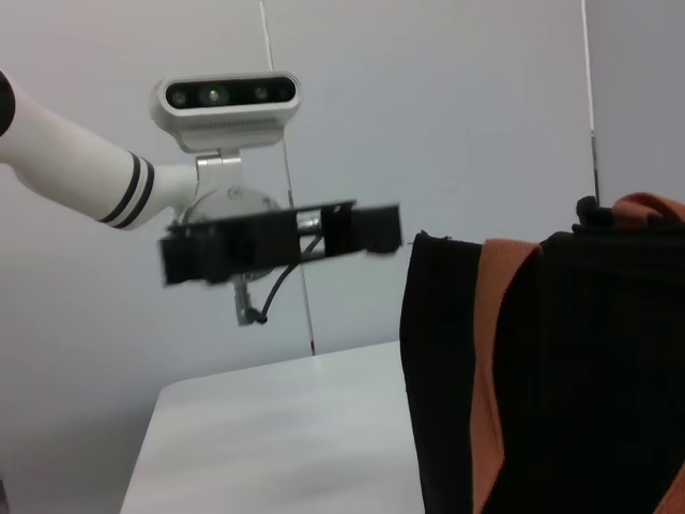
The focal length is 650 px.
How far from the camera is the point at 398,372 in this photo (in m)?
0.72

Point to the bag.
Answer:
(578, 387)

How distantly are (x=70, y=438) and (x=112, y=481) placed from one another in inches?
2.97

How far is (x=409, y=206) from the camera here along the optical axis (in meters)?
0.83

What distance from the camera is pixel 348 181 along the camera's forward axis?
2.665 ft

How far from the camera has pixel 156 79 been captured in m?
0.76

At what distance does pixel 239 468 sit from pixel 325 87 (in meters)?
0.46

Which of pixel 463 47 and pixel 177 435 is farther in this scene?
pixel 463 47

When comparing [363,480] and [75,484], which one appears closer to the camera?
[363,480]

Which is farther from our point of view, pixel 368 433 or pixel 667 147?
pixel 667 147

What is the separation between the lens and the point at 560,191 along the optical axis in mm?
855

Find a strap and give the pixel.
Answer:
[485,354]

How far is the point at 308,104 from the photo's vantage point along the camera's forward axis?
790mm

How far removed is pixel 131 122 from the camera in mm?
760

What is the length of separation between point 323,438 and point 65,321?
0.38 meters

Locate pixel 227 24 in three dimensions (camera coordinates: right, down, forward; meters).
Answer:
(-0.143, -0.274, 0.762)

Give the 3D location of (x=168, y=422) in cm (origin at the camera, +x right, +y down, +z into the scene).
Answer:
(-18.3, 16.6, 65.9)

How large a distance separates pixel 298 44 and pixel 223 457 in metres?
0.48

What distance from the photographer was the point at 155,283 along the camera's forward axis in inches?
30.94
